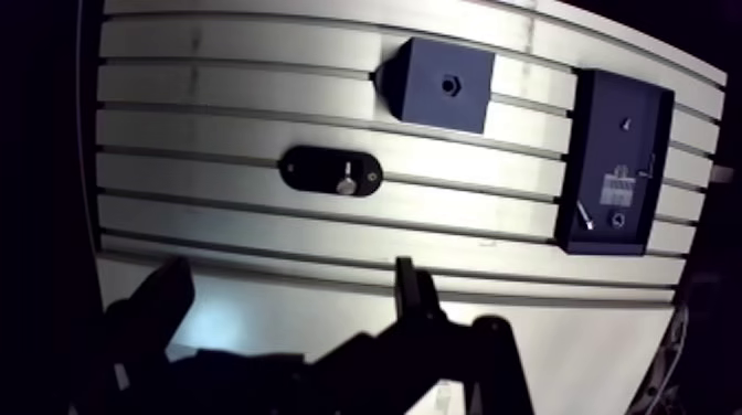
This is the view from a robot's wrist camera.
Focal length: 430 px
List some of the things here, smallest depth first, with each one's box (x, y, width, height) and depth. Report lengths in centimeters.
dark blue block: [374, 38, 121, 94], 34.3 cm
metal nut: [442, 75, 20, 22], 35.1 cm
black oval plate: [278, 146, 105, 50], 41.7 cm
dark blue block: [555, 71, 119, 184], 43.5 cm

